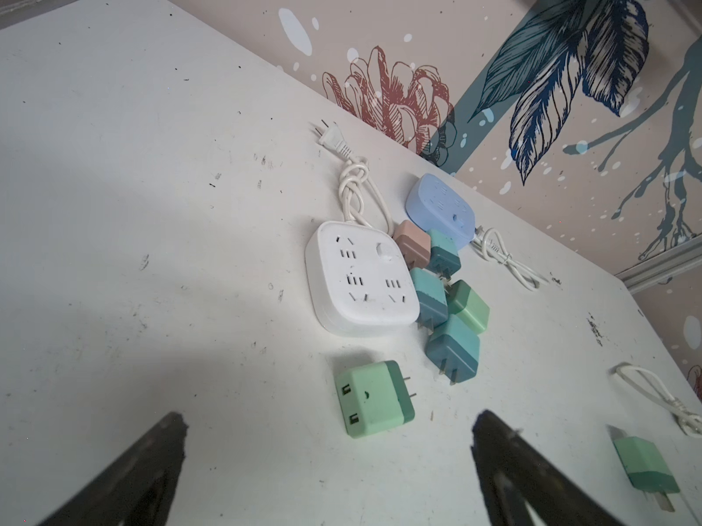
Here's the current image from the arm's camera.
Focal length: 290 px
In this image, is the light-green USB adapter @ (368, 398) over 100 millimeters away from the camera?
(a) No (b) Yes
(b)
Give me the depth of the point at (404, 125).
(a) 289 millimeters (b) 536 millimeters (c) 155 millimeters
(b)
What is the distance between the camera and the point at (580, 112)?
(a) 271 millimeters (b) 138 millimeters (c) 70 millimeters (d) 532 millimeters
(d)
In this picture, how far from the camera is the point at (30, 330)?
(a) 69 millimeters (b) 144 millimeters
(b)
